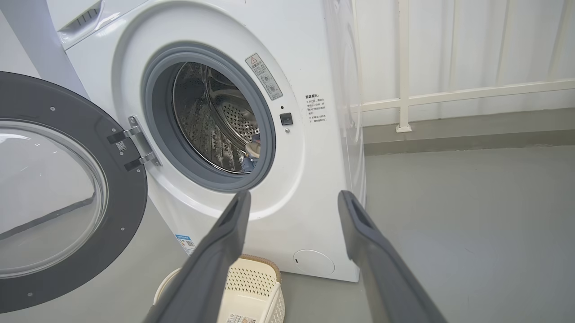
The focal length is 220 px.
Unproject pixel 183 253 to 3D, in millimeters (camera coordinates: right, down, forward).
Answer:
(-380, 329, 789)

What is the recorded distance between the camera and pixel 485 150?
929mm

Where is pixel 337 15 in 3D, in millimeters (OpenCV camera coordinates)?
(83, -250, 366)

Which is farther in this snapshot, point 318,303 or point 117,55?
point 318,303

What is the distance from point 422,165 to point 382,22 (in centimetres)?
64.2

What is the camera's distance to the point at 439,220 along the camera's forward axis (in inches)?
26.63

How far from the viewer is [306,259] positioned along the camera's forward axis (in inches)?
21.77

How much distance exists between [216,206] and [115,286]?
0.539m

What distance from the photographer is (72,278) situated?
0.449m

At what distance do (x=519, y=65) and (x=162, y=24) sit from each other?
4.250ft

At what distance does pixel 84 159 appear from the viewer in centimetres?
45.5

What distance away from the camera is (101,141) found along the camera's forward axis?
479 mm

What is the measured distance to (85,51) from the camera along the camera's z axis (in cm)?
45.0

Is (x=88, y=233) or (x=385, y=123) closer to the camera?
(x=88, y=233)

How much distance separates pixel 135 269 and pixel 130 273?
1.9 centimetres

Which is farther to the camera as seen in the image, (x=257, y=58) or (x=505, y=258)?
(x=505, y=258)

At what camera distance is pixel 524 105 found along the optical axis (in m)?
0.985

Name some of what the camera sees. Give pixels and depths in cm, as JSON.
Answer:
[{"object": "open door", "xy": [54, 193], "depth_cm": 42.0}, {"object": "white railing", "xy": [449, 93], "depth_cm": 96.8}]
